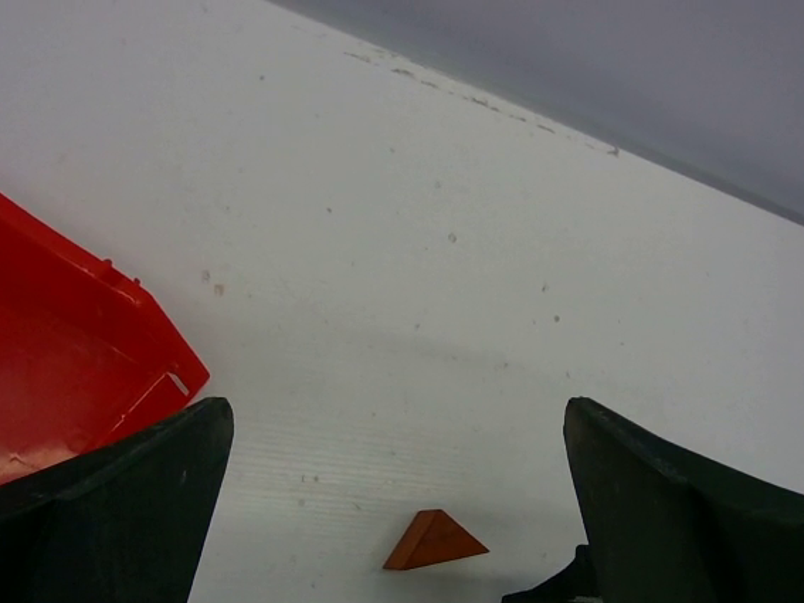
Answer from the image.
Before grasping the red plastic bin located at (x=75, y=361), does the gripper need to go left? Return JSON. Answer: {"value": true}
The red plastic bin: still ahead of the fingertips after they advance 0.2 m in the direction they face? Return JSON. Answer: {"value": false}
